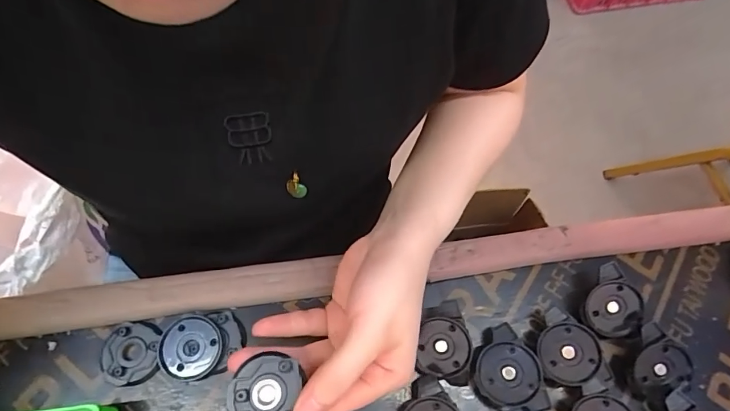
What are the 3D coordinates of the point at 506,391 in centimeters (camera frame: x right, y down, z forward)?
(9.8, 12.9, 29.5)

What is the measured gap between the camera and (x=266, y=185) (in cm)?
29.2

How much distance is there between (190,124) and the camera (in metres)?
0.26

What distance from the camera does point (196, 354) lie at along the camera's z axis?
0.970ft

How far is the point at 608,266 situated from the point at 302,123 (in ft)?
0.84

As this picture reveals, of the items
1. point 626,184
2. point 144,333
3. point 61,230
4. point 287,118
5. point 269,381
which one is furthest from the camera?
point 626,184

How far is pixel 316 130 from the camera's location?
0.27 m

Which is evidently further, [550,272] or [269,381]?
[550,272]

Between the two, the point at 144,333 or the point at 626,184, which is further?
the point at 626,184

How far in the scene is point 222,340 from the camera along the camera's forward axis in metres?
0.30

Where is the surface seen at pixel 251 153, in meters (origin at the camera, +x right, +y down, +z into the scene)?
(-0.074, -0.034, 0.277)

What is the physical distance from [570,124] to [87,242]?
147.6cm

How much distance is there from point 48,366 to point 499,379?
0.31 meters

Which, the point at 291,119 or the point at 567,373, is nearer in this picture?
the point at 291,119

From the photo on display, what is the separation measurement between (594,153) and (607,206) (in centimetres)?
20.9

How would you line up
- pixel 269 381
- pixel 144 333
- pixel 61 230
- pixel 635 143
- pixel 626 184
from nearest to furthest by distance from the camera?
pixel 269 381 < pixel 144 333 < pixel 61 230 < pixel 626 184 < pixel 635 143

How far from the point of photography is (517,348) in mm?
301

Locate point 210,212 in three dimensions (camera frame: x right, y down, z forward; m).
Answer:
(-0.106, 0.005, 0.292)

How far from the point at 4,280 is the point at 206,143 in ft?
1.42

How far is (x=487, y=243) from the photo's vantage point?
0.34 meters

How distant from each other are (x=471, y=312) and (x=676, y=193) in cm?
121.4

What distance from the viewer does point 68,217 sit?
507 millimetres

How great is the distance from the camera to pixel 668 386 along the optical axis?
310 millimetres
